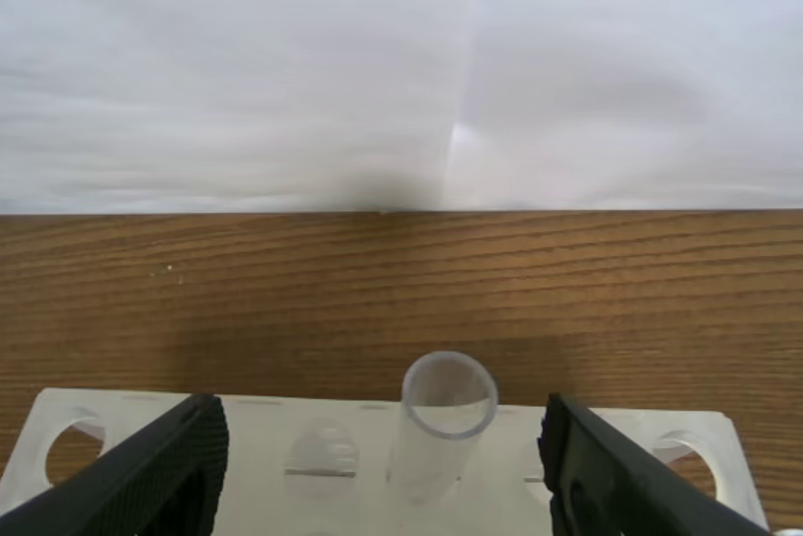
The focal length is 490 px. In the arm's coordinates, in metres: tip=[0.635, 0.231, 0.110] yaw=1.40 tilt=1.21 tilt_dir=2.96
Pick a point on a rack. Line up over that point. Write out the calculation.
Rack: pixel (293, 445)
Going straight down, the gripper lands at: (389, 452)
Error right in the picture ≈ -0.025 m
Error up in the picture ≈ 0.001 m
Picture right, in the arm's axes = (cos(yaw), sin(yaw)) = (cos(1.40), sin(1.40)) = (0.170, 0.985)
Picture up, in the arm's axes = (-sin(yaw), cos(yaw)) = (-0.985, 0.170)
Move = error right × picture right + error up × picture up = -0.025 × (0.170, 0.985) + 0.001 × (-0.985, 0.170) = (-0.005, -0.024) m
Target = tip + move = (0.635, 0.231) + (-0.005, -0.024) = (0.630, 0.207) m
Length of the move = √((-0.005)² + (-0.024)²) = 0.025 m
Lined up to begin with (within 0.02 m)? 0.025 ≥ 0.02, so no
